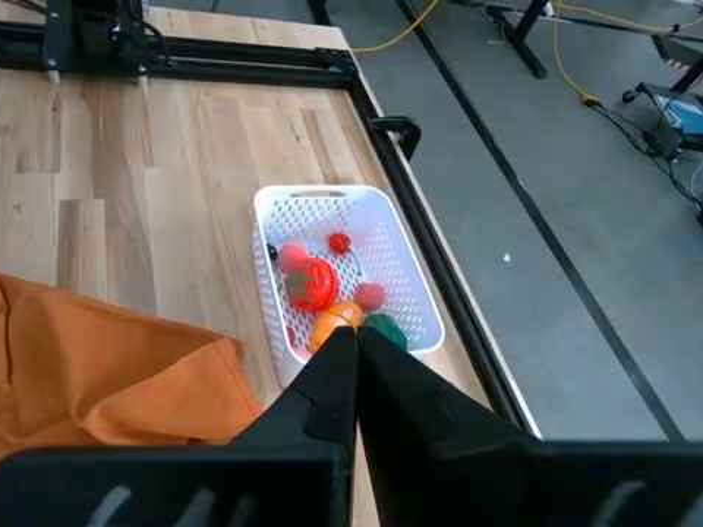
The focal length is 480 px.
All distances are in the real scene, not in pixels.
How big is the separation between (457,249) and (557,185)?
0.829 meters

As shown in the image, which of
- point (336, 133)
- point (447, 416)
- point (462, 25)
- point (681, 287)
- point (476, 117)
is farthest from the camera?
point (462, 25)

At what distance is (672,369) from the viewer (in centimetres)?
190.2

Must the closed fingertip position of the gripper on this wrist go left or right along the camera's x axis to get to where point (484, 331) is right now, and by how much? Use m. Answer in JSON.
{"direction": "right", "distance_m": 0.143}

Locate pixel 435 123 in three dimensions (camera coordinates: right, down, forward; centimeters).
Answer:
(40.5, -68.1, 236.0)

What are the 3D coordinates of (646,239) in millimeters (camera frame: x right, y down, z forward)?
(1395, -115, 2361)

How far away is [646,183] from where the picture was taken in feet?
8.754

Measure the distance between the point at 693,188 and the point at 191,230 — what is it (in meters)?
3.056

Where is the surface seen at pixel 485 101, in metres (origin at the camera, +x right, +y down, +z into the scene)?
(0.720, -0.877, 2.641)

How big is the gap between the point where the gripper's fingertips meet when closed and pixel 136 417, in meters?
0.291

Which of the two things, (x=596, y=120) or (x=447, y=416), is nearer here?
(x=447, y=416)

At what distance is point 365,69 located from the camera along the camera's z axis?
245.4 centimetres

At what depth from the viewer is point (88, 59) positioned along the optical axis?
58.5 centimetres

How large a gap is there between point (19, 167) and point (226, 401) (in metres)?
0.355

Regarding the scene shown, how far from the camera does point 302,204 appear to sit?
0.498 m

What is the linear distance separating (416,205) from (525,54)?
295.9cm

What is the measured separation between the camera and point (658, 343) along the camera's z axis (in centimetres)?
195.8

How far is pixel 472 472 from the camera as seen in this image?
0.047 m

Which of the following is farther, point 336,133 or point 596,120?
point 596,120

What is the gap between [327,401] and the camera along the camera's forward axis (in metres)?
0.069

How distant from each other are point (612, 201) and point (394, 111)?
1180mm

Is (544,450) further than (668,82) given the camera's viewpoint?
No

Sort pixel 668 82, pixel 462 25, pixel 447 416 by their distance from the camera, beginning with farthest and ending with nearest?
pixel 668 82, pixel 462 25, pixel 447 416

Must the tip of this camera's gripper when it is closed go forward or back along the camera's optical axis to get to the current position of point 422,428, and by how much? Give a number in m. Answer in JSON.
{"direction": "back", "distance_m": 0.046}

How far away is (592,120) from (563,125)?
283mm

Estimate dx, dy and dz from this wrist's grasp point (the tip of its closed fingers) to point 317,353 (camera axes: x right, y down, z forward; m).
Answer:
(-0.009, -0.002, -0.019)

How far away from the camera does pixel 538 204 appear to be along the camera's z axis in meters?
2.245
